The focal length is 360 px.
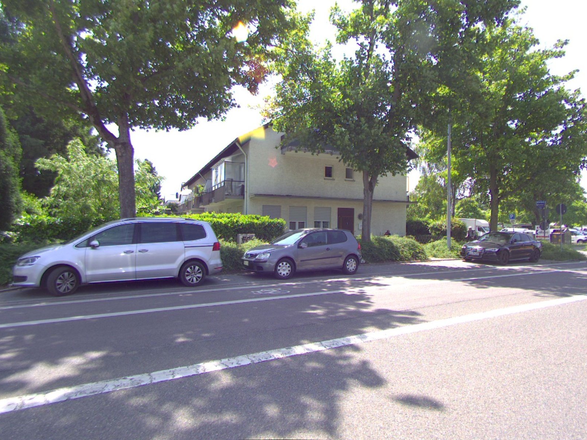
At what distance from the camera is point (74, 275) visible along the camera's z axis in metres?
8.03

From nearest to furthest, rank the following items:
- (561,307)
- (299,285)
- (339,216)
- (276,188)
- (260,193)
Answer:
1. (561,307)
2. (299,285)
3. (260,193)
4. (276,188)
5. (339,216)

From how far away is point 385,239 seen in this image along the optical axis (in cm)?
1672

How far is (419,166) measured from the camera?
31.9m

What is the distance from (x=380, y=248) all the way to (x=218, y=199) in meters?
14.3

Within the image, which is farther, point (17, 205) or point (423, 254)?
point (423, 254)

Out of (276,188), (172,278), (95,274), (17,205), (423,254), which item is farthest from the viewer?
(276,188)

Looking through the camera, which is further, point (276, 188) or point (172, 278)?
point (276, 188)

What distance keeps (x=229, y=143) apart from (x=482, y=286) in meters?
18.6

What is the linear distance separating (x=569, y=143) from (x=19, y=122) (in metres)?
32.2

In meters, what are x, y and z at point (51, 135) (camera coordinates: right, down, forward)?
(-17.01, -5.69, 24.92)

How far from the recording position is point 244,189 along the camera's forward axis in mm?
22492

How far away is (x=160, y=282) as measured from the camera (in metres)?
9.28

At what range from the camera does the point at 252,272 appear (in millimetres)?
11134

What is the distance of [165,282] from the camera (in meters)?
9.28

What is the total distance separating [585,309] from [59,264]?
10402 mm

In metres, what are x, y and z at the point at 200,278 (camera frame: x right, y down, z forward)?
(-2.60, 1.56, 10.05)

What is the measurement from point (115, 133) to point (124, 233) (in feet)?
11.7

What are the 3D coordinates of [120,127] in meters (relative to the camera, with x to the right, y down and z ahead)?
(-5.52, -2.82, 11.35)

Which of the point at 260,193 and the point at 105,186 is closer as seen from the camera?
the point at 105,186

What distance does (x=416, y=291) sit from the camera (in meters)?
8.10

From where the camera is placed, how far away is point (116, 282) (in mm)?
9247

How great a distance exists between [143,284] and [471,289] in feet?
26.0
